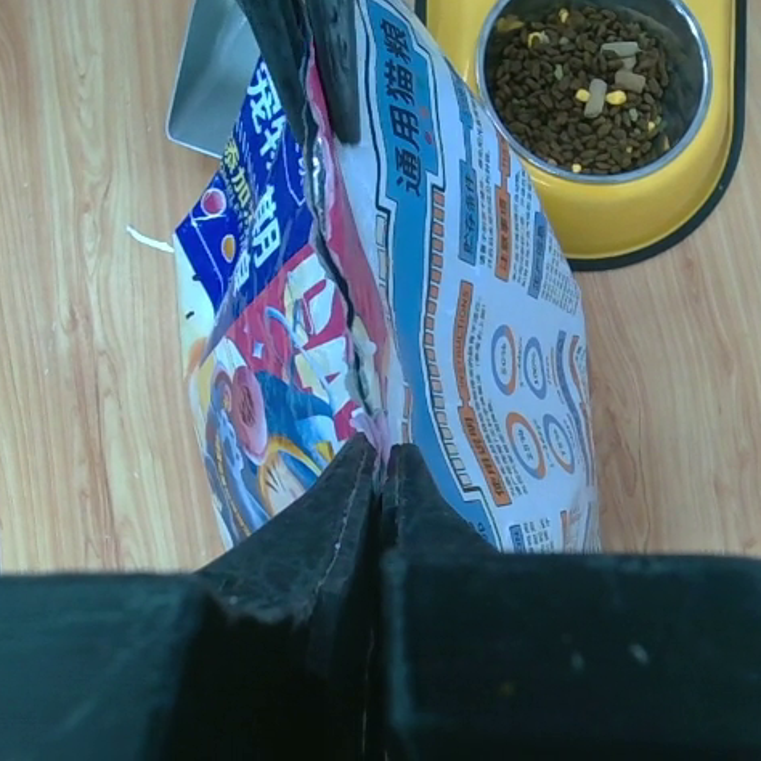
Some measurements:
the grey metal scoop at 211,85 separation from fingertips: 35.5 cm
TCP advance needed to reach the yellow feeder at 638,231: 25.4 cm
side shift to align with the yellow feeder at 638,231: Right 14.3 cm
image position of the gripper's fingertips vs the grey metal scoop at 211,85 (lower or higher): Lower
